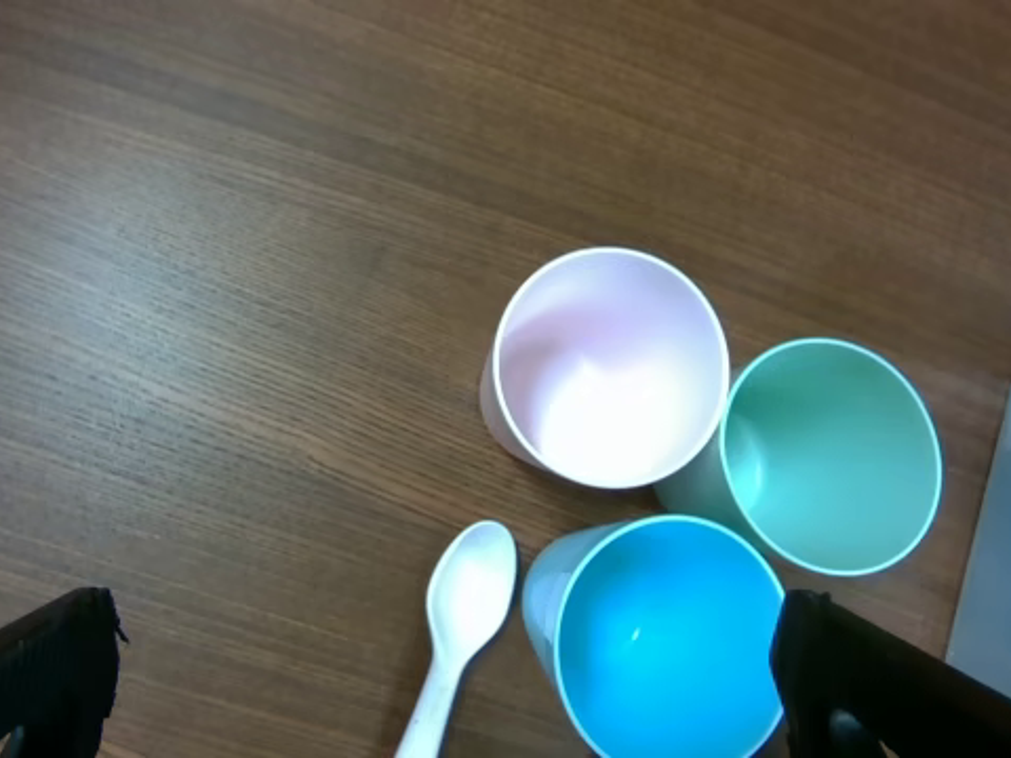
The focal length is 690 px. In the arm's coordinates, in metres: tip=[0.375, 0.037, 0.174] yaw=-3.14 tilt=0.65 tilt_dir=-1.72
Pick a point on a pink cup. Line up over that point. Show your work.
Pink cup: at (605, 377)
Where the gripper would land: (393, 545)
Error right in the picture ≈ 0.087 m
Error up in the picture ≈ 0.070 m
Picture right, in the arm's axes = (cos(yaw), sin(yaw)) = (cos(-3.14), sin(-3.14)) = (-1.000, -0.002)
Picture up, in the arm's axes = (-sin(yaw), cos(yaw)) = (0.002, -1.000)
Move = error right × picture right + error up × picture up = 0.087 × (-1.000, -0.002) + 0.070 × (0.002, -1.000) = (-0.087, -0.070) m
New position = tip + move = (0.375, 0.037) + (-0.087, -0.070) = (0.288, -0.033) m
Distance to move = √((-0.087)² + (-0.070)²) = 0.112 m
Lined up before moving (within 0.02 m)? 0.112 ≥ 0.02, so no
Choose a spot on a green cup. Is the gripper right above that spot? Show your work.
Green cup: at (811, 474)
Where the gripper would land: (393, 545)
Error right in the picture ≈ 0.163 m
Error up in the picture ≈ 0.029 m
Picture right, in the arm's axes = (cos(yaw), sin(yaw)) = (cos(-3.14), sin(-3.14)) = (-1.000, -0.002)
Picture up, in the arm's axes = (-sin(yaw), cos(yaw)) = (0.002, -1.000)
Move = error right × picture right + error up × picture up = 0.163 × (-1.000, -0.002) + 0.029 × (0.002, -1.000) = (-0.163, -0.029) m
New position = tip + move = (0.375, 0.037) + (-0.163, -0.029) = (0.212, 0.008) m
Distance to move = √((-0.163)² + (-0.029)²) = 0.166 m
Lined up (within 0.02 m)? 0.166 ≥ 0.02, so no
